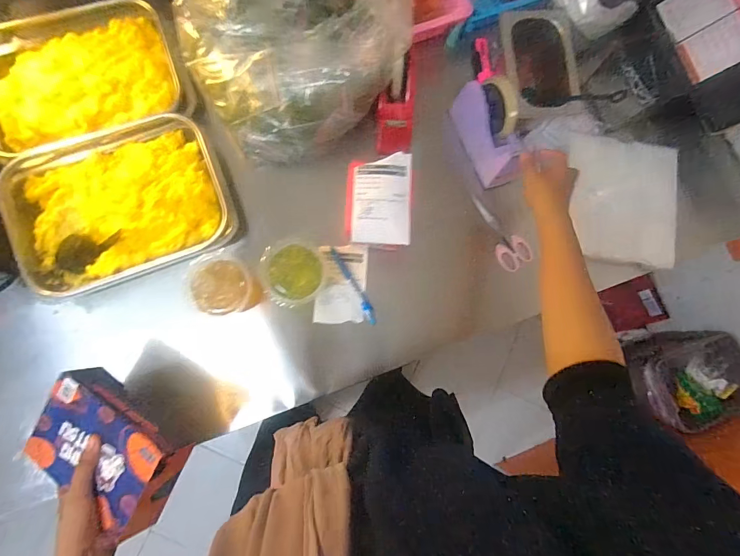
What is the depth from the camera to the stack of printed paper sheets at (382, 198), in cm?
50.4
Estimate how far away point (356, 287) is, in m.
0.59
